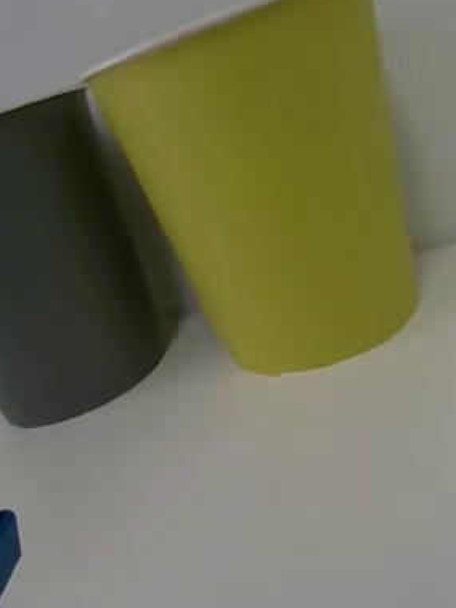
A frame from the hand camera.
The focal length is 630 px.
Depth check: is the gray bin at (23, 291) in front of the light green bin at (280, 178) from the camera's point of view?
No
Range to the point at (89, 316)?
Roughly 492 millimeters from the viewpoint.
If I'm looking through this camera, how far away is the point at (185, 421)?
Around 441 millimeters.
